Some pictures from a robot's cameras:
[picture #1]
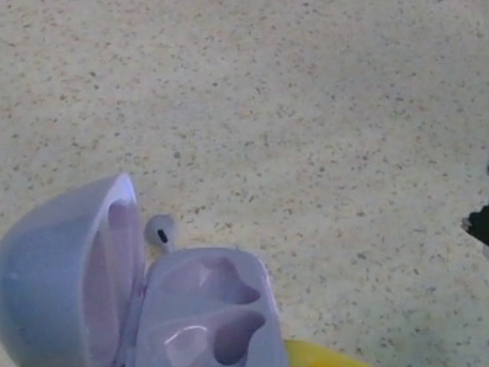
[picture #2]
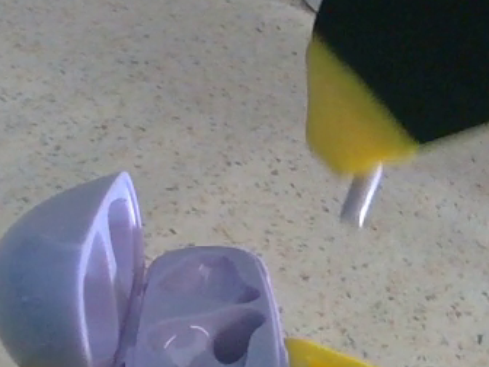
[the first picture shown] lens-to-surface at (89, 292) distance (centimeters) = 6.5
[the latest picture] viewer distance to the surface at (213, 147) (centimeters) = 31.9
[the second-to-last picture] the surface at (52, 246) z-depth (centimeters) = 6.6
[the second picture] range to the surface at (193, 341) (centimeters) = 7.4
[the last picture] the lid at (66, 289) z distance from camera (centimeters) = 6.1
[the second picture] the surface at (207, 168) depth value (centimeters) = 30.9
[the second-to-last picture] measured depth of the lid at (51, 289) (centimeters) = 6.2
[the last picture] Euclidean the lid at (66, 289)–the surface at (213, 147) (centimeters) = 26.0
